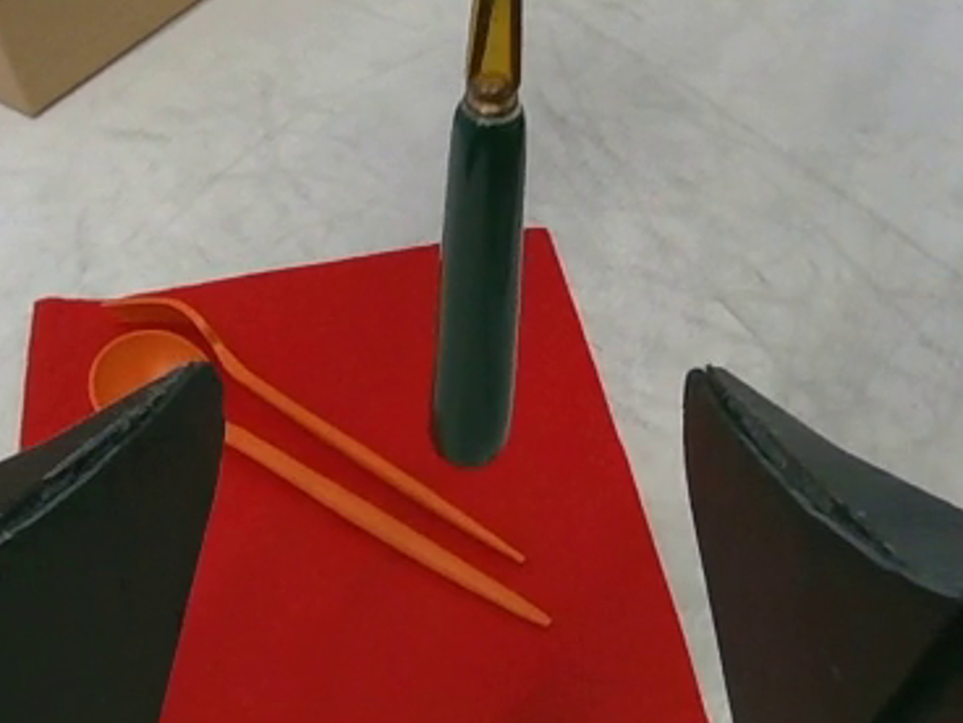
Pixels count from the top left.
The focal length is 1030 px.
Query: Which of the dark green handle @ (485, 150) or the orange spoon @ (113, 362) would a ball rolled straight from the camera at constant speed hit first, if aimed at each in turn?
A) the orange spoon
B) the dark green handle
Result: B) the dark green handle
Query: With the photo rotated by one half turn, is the orange spoon @ (113, 362) to the left or right of the dark green handle @ (485, 150)?
A) left
B) right
Result: B) right
Query: Which side of the dark green handle @ (485, 150), left or right in the camera view, faces away from the orange spoon @ (113, 362)?
A) left
B) right
Result: B) right
Query: Would the dark green handle @ (485, 150) need a longer hook than the orange spoon @ (113, 362) to pull it in to the camera?
A) no
B) yes
Result: A) no
